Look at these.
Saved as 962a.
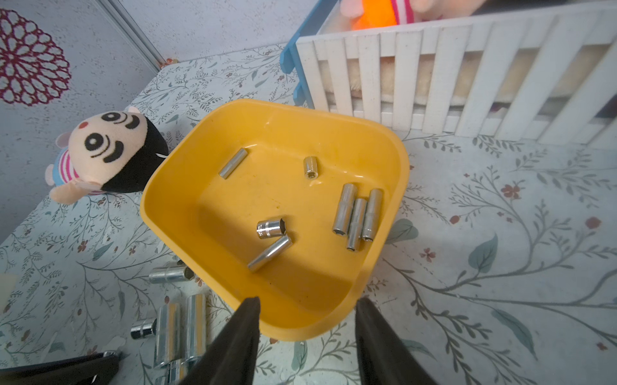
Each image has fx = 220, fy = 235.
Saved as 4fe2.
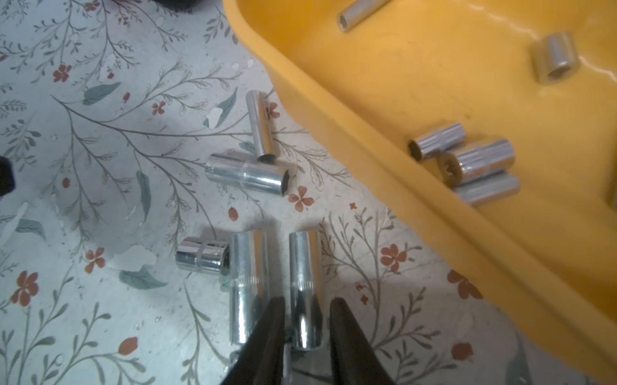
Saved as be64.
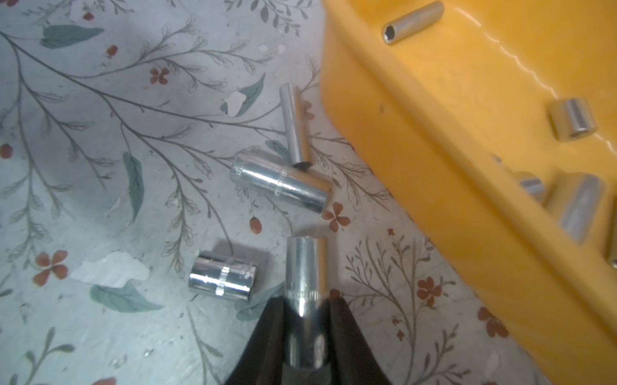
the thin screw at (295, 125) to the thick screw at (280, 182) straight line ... 1.3 in
